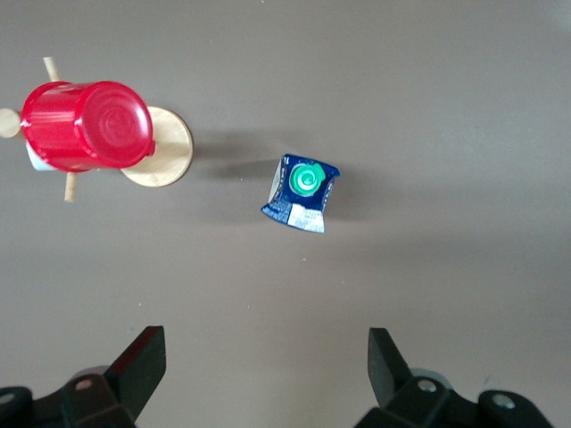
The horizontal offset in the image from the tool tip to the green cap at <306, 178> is 2.9 cm to the right.
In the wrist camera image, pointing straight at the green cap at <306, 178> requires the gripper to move up.
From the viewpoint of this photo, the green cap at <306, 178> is 35.5 cm away.
